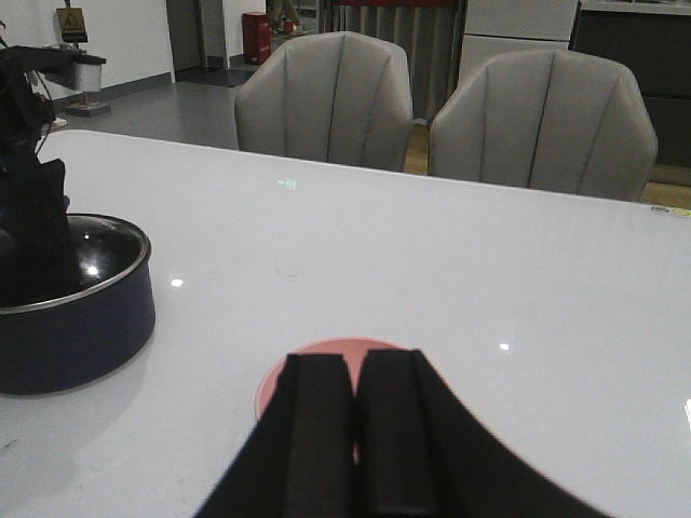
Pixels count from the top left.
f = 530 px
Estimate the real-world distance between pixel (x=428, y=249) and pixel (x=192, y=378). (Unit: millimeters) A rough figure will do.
Approx. 346 millimetres.
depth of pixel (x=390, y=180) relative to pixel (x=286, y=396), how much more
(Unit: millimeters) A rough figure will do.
Approx. 810 millimetres.
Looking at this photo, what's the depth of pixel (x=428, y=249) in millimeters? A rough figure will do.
Approx. 683 millimetres.
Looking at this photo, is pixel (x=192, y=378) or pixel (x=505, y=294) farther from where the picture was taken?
Pixel (x=505, y=294).
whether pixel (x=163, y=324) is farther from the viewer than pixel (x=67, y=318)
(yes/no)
Yes.
